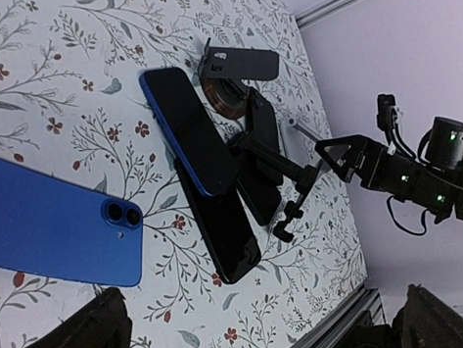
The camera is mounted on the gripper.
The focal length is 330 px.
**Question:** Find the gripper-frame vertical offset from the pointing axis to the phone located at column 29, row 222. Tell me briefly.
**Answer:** You'd move 4.0 cm down.

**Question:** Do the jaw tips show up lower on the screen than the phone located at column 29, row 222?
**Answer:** Yes.

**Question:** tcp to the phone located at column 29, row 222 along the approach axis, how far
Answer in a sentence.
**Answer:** The forward distance from the fingertips along the gripper's axis to the phone located at column 29, row 222 is 7.8 cm.

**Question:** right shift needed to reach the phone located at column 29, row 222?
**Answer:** No

